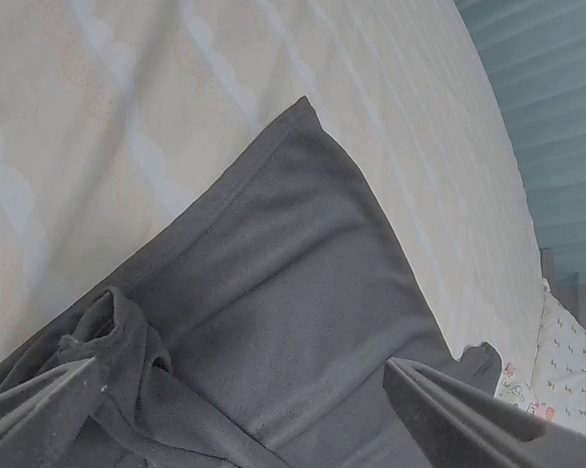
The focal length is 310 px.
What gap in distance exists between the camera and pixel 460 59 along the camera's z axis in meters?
0.69

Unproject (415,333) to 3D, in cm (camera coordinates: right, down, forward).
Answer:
(12.7, 10.1, 31.3)

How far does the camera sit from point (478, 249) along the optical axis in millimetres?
511

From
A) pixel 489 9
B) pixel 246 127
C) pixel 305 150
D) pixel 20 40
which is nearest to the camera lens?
pixel 20 40

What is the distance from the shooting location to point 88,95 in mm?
125

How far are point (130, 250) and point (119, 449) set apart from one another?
0.320 ft

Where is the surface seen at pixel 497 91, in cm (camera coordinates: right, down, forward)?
(92.3, -60.5, 121.2)

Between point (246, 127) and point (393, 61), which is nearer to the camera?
point (246, 127)

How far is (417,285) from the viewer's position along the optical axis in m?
0.32

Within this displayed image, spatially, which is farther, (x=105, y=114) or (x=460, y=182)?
(x=460, y=182)

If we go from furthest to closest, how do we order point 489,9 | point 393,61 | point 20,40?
point 489,9 → point 393,61 → point 20,40

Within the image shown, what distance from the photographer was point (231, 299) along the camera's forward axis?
170mm

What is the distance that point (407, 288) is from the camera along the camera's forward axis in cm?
30.6

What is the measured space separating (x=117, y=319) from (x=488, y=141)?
2.822 feet

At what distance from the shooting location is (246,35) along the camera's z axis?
0.666 feet

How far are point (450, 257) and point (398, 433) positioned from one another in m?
0.23

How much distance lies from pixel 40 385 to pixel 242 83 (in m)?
0.20

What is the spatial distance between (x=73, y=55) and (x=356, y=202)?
22.1cm

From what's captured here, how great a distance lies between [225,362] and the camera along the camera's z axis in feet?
0.54

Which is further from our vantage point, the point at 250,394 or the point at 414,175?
the point at 414,175

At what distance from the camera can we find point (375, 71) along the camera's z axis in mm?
330

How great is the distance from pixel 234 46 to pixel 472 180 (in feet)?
1.65

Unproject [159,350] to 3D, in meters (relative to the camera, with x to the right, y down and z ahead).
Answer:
(-0.060, 0.055, 0.133)
